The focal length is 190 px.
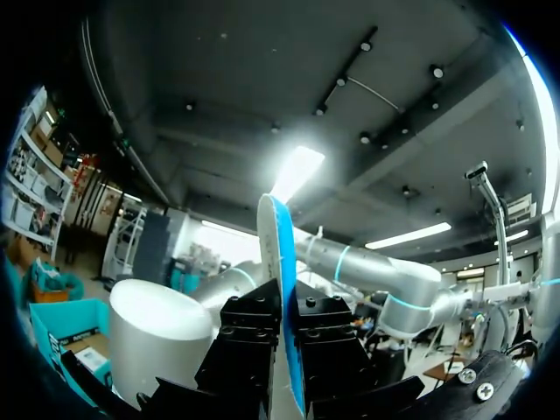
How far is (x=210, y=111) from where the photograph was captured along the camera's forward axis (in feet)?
6.228

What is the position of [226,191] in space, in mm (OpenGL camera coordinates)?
(-1187, 487, -3570)

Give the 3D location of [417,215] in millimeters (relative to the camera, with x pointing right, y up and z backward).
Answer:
(2523, -4, -2879)

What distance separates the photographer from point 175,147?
8.407ft

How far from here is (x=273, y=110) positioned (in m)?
1.813

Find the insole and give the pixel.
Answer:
(277, 255)

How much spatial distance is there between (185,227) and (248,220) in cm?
167.1

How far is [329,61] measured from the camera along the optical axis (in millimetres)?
1169

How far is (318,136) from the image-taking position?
6.665ft

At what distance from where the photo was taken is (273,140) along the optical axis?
223.3cm

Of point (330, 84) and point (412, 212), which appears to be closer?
point (330, 84)

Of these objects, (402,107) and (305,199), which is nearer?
(402,107)

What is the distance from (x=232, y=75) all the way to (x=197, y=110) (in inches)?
29.27

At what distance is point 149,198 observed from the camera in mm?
3632

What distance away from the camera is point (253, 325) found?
0.075 m

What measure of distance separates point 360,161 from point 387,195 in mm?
914

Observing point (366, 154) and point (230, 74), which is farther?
point (366, 154)

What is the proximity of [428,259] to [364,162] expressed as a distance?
13.844 feet
